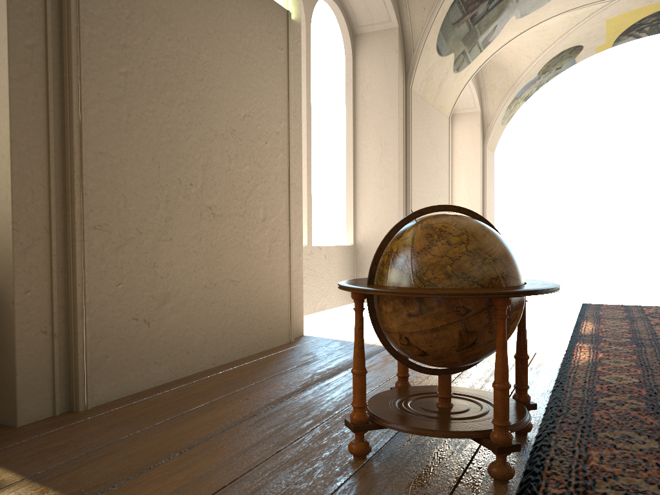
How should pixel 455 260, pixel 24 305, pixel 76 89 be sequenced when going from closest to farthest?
pixel 455 260, pixel 24 305, pixel 76 89

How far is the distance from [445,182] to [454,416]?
1099cm

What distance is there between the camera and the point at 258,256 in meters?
6.30

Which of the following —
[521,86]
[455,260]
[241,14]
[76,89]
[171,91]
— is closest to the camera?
[455,260]

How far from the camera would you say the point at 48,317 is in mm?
4027

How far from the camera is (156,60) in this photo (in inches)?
191

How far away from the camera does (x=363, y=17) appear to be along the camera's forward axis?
10.8 m

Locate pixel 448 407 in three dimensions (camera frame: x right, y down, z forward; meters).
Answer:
(0.70, 0.88, 3.39)

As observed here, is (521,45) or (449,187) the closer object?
(449,187)

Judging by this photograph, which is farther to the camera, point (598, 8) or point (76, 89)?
point (598, 8)

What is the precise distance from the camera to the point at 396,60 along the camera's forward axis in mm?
10780

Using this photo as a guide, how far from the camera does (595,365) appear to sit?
5.44 m

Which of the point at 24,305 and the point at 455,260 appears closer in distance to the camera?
the point at 455,260

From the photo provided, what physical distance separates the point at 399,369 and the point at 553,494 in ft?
4.59

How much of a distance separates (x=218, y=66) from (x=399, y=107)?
5859mm

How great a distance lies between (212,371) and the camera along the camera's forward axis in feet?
17.7

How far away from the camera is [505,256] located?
3103 mm

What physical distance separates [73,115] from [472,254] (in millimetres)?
2977

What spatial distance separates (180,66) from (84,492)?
369cm

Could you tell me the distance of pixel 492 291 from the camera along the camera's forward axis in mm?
2803

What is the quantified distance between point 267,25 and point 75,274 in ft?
12.3

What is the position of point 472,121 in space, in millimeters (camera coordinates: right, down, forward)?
(4465, -4318, 17956)

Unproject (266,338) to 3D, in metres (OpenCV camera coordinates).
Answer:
(-0.72, 0.90, 6.46)
